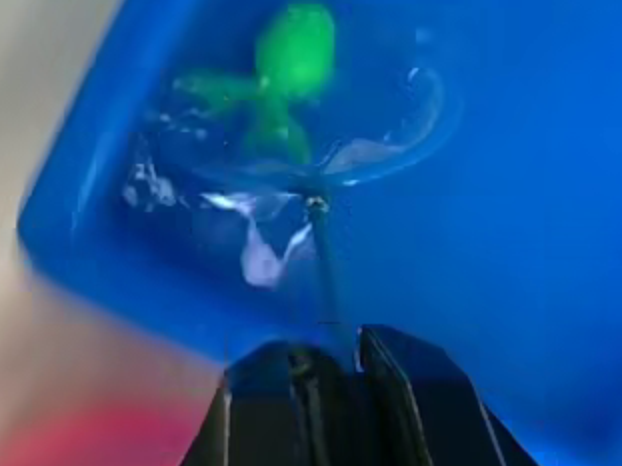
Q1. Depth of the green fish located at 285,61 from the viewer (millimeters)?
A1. The camera is 177 millimeters from the green fish located at 285,61.

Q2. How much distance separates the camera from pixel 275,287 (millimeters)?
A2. It's roughly 185 millimeters from the lens.

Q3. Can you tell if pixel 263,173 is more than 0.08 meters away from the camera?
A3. yep

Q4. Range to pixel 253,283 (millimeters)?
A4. 184 millimeters, roughly.

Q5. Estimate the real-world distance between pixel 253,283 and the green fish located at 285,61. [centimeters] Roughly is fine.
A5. The distance is about 5 centimeters.

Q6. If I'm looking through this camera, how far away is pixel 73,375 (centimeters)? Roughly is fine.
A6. Estimated at 19 centimeters.

